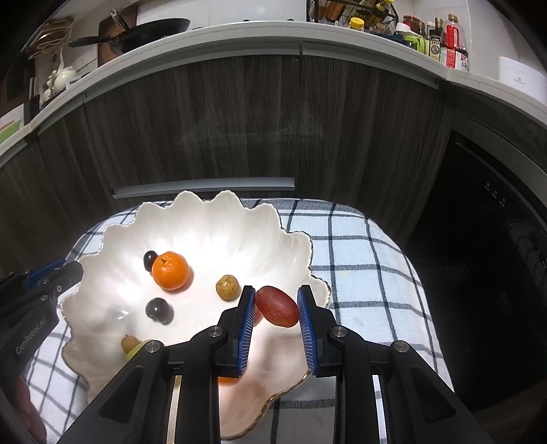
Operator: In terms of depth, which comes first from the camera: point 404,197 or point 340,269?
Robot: point 340,269
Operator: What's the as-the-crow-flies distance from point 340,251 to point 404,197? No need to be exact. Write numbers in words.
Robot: forty-three centimetres
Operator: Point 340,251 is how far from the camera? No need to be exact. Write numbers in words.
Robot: twenty-eight centimetres
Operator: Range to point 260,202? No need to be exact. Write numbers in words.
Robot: thirty-five centimetres
